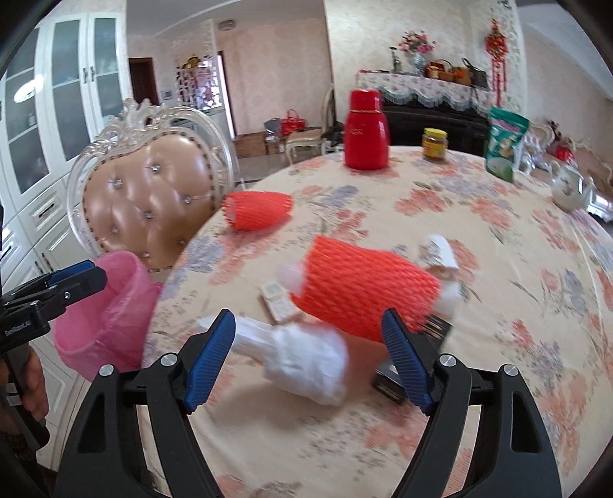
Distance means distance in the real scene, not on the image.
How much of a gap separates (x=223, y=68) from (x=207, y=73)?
1.01 metres

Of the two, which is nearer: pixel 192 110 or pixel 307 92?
pixel 192 110

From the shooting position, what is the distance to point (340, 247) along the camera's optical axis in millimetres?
185

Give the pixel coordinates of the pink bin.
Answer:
[103, 318]

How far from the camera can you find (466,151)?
200.2 cm

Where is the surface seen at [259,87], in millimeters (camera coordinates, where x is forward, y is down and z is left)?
(3246, -2817, 819)

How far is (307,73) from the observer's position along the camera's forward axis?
9.937 feet

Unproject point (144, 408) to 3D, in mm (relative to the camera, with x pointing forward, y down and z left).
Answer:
(172, 173, 182)

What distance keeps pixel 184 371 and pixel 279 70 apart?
14.029 ft

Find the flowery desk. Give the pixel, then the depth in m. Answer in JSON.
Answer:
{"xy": [498, 344], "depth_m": 0.194}

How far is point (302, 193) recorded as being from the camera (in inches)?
21.22

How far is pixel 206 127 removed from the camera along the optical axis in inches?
21.24

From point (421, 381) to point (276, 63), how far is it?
4.33 m

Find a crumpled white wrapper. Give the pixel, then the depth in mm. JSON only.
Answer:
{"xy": [302, 360], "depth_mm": 160}

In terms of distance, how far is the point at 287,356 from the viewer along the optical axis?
0.16 m

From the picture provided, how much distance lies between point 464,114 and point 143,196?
2.81 meters

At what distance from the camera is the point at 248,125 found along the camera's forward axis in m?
3.70

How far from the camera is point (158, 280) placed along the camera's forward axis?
0.65 metres

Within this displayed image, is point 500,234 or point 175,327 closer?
point 175,327
